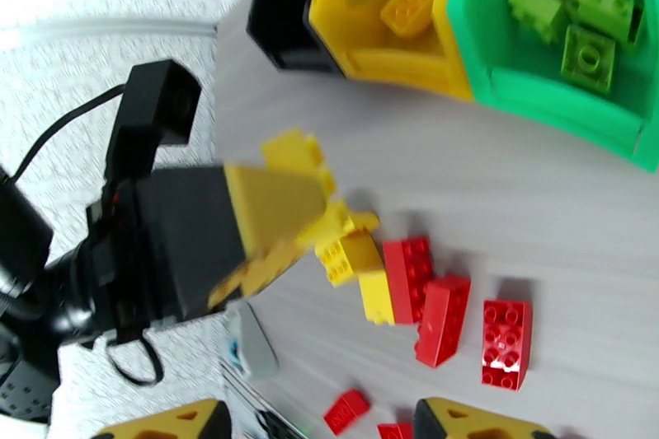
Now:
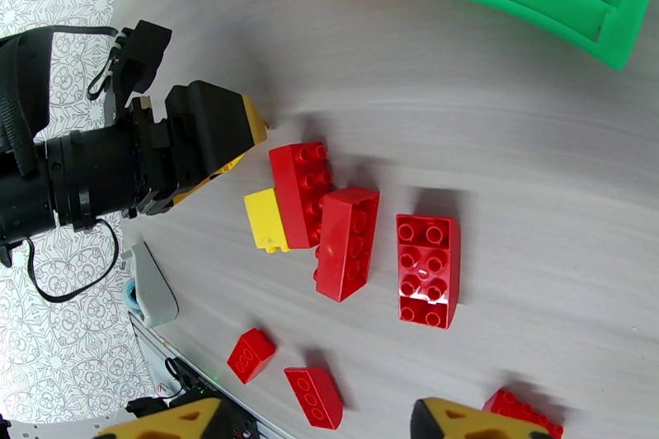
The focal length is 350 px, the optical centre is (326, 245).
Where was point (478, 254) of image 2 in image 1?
[545, 330]
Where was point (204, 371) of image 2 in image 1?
[294, 424]
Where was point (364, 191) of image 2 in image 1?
[460, 279]
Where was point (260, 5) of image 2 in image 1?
[366, 105]
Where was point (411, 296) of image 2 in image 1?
[492, 364]
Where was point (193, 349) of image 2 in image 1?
[287, 404]
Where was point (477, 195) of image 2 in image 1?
[547, 283]
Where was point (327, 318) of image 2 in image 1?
[419, 382]
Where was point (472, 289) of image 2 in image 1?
[539, 358]
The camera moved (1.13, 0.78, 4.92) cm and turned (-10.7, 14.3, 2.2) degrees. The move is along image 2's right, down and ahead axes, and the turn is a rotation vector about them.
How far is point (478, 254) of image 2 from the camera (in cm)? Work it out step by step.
In image 1: (545, 330)
Lens distortion: too large to triangulate
Depth ≈ 17.8 cm
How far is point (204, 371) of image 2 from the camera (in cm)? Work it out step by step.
In image 1: (294, 424)
Lens distortion: too large to triangulate
Depth ≈ 45.8 cm
